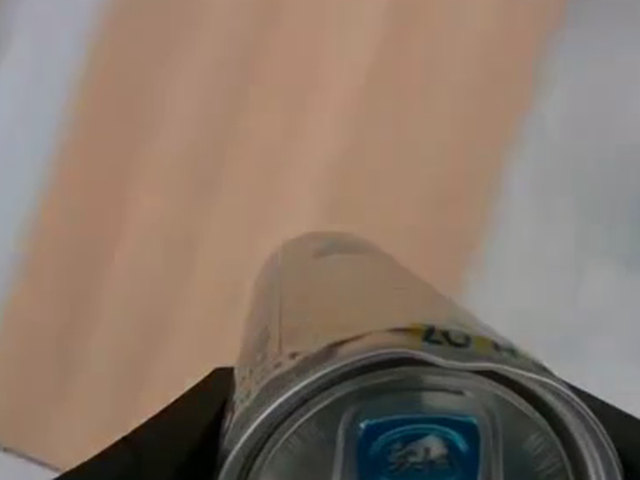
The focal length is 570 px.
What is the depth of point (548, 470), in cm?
7.4
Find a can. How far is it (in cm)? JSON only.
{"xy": [420, 479], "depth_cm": 7.0}
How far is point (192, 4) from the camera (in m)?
0.255
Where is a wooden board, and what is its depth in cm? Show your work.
Pixel: (303, 103)
Endpoints: (68, 137), (461, 272)
Apparent size = √((461 - 68)² + (272 - 137)²) = 416 px
Physical size ≈ 18.8 cm
Distance from the camera = focal length × physical size / apparent size = 570 × 18.8 / 416 = 25.8 cm
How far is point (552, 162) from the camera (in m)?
0.287
